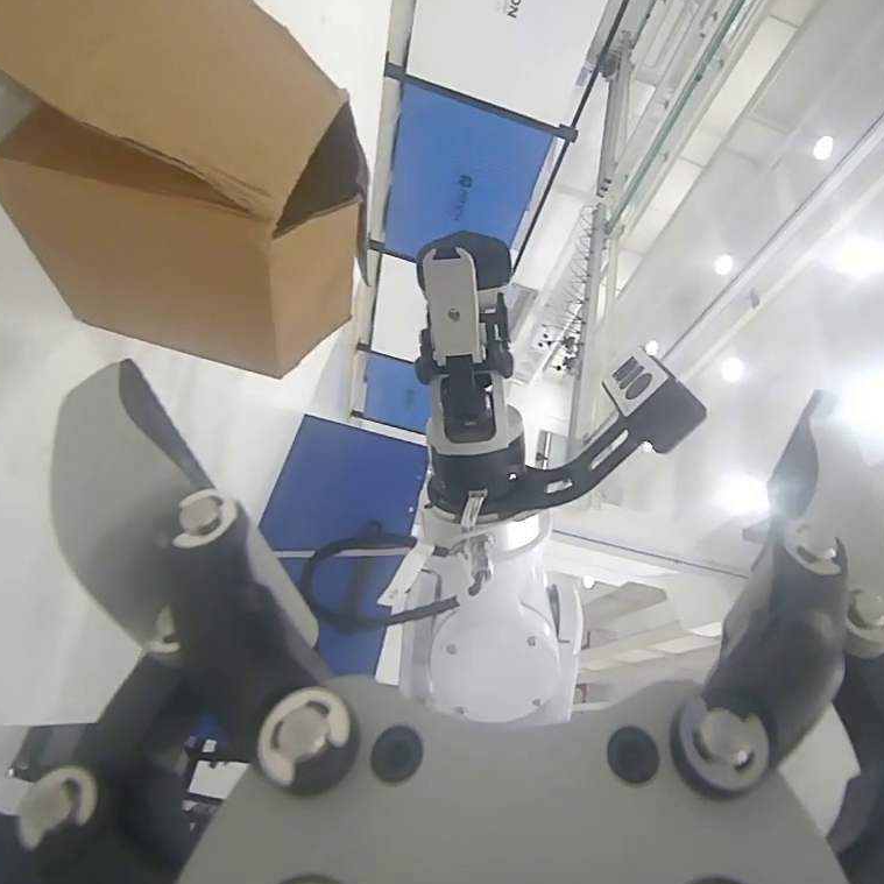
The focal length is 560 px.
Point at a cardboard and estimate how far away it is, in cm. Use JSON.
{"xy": [184, 178], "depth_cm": 15.4}
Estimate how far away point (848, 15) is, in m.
4.459
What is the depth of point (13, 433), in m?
0.191
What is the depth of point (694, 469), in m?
6.342
